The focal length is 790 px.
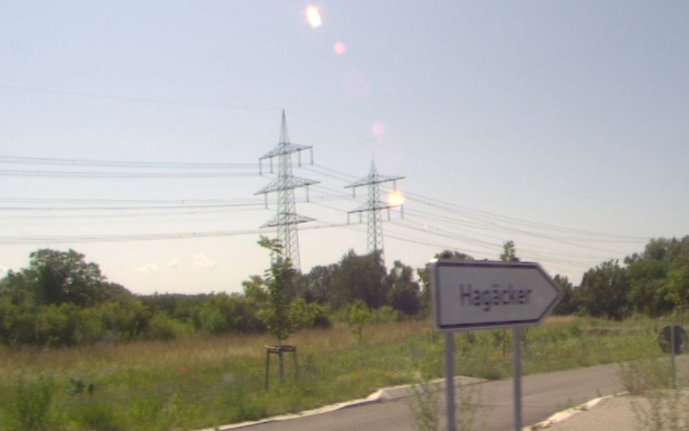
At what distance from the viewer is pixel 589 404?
12.2 metres

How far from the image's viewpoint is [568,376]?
19336mm

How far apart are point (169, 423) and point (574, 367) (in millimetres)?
14795

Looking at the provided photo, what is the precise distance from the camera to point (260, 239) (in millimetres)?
20399

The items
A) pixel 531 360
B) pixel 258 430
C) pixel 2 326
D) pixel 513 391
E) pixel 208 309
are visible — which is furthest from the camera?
pixel 208 309

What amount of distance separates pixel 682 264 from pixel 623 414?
98.6 ft

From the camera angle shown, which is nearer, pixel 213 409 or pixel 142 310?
pixel 213 409

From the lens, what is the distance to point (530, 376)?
63.9 ft

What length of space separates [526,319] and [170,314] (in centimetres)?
5904

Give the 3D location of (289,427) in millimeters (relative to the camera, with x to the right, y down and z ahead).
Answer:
(-757, 2817, 10951)

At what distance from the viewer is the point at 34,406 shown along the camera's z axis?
10518 millimetres

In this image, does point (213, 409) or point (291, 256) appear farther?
point (291, 256)

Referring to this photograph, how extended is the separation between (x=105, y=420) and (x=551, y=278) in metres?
7.03

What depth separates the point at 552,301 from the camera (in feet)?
19.1

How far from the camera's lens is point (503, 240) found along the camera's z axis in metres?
29.7

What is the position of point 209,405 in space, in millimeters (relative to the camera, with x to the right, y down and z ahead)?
(-2075, 2831, 12426)

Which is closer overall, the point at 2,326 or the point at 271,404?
the point at 271,404

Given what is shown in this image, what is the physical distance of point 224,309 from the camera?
6782cm

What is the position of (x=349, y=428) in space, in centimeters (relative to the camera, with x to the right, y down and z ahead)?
(6, 279, 1069)

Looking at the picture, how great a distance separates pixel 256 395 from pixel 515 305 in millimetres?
8800

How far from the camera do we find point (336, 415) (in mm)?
12202

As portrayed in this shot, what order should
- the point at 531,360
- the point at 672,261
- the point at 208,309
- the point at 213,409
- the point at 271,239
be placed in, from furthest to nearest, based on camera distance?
the point at 208,309 > the point at 672,261 > the point at 531,360 > the point at 271,239 > the point at 213,409

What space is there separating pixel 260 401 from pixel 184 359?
2285cm
